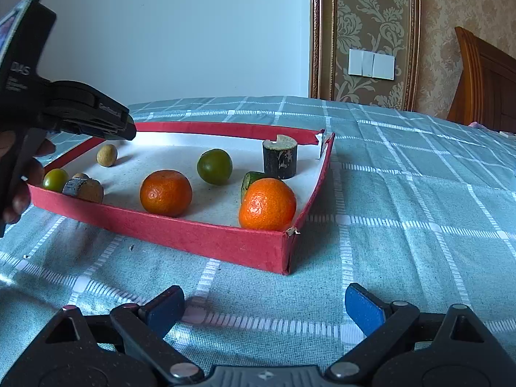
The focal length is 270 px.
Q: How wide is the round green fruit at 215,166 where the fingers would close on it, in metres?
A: About 0.035 metres
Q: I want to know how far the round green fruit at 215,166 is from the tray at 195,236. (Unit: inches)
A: About 3.9 inches
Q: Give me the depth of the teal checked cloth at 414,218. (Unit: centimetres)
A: About 22.2 centimetres
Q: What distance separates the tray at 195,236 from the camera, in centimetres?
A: About 17.2 centimetres
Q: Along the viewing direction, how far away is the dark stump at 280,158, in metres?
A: About 0.257 metres
